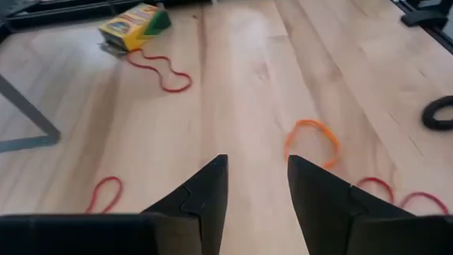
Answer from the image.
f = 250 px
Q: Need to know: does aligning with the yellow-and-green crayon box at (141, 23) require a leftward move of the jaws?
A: Yes.
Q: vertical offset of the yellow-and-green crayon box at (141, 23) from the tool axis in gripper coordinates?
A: Up by 0.076 meters.
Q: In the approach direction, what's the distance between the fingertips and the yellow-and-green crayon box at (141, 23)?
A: About 0.340 meters.
